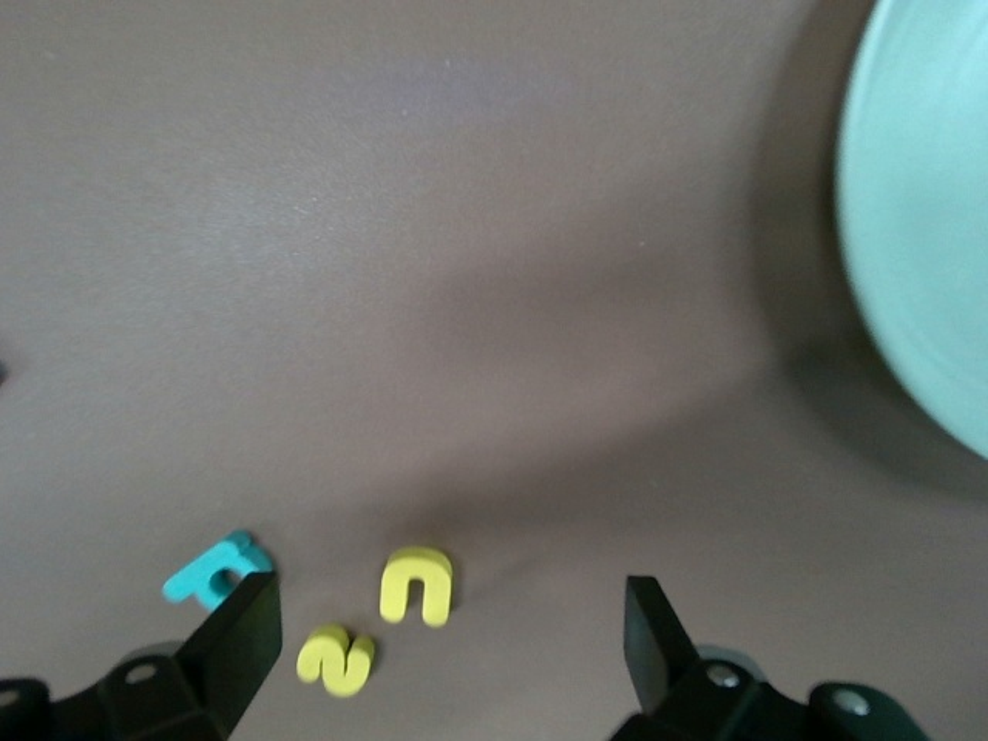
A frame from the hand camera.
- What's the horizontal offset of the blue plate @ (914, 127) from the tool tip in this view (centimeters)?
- right: 13.1 centimeters
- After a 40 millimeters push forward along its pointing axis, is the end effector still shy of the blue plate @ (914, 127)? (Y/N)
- N
